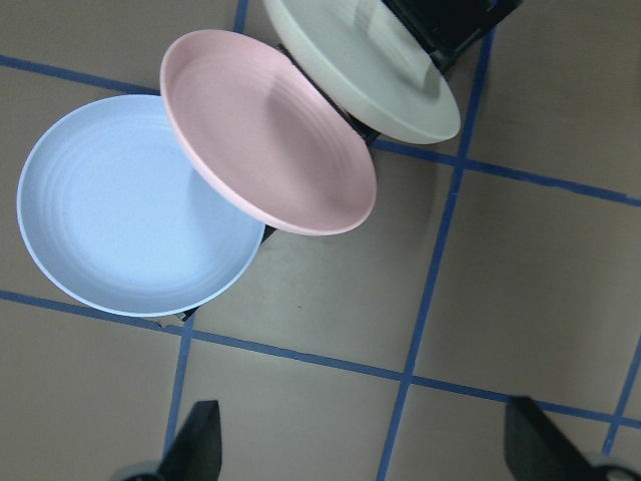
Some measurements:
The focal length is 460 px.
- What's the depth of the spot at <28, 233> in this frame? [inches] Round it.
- 15 in from the camera.
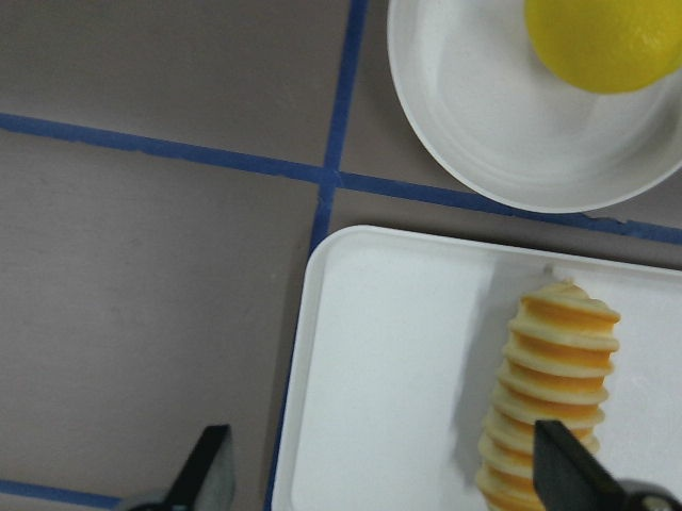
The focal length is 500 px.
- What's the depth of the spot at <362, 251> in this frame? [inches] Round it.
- 12 in from the camera.
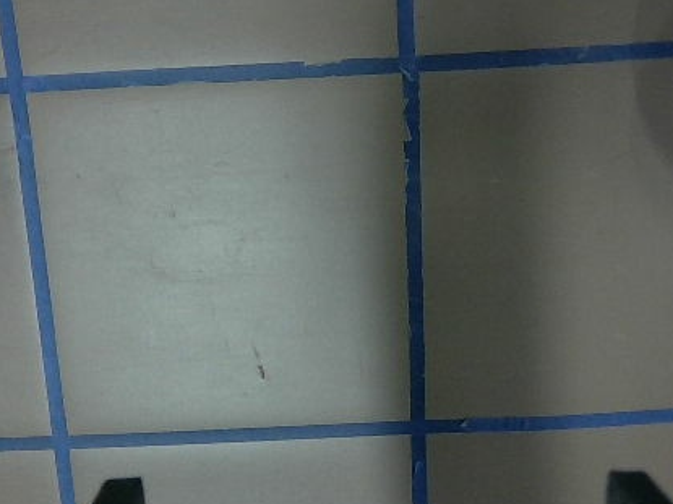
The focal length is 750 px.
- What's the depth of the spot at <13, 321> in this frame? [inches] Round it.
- 19 in from the camera.
